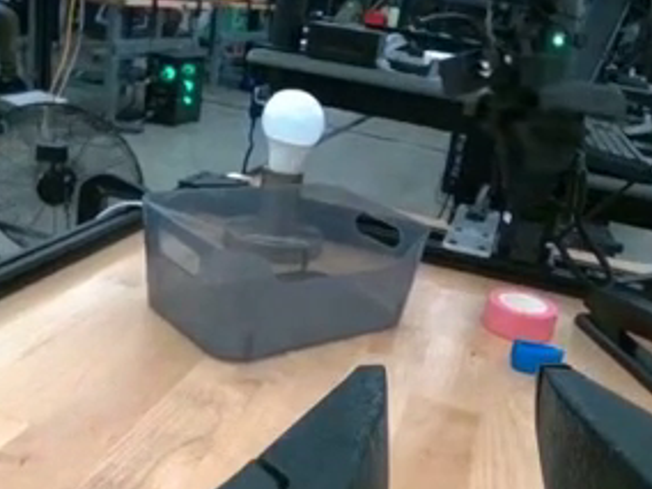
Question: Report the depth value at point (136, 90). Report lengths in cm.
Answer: 472.8

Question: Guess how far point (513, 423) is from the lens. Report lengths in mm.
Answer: 479

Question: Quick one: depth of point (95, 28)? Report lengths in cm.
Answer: 437.7

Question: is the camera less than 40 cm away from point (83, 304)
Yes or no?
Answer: no

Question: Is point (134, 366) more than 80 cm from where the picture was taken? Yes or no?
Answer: no

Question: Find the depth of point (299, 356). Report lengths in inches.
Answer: 20.8

